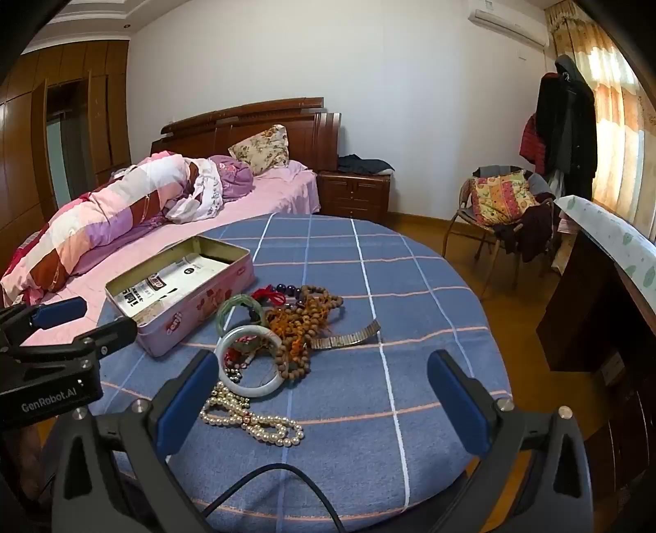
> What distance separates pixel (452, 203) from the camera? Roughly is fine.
190 cm
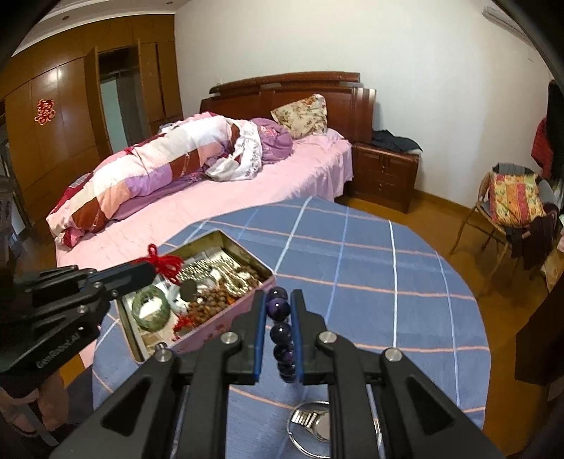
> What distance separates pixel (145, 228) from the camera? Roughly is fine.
71 cm
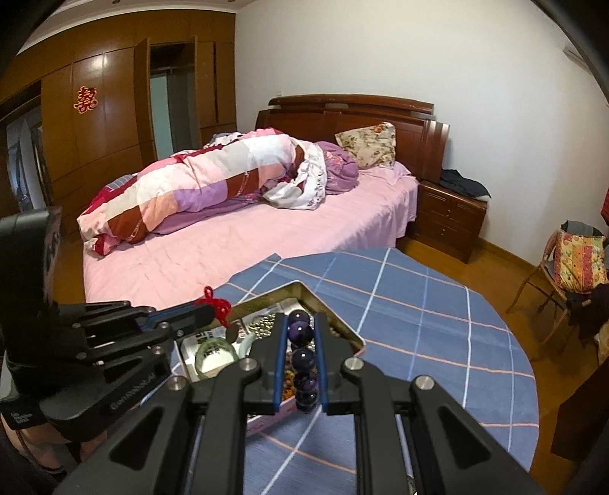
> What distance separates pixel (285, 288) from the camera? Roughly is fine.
34 cm
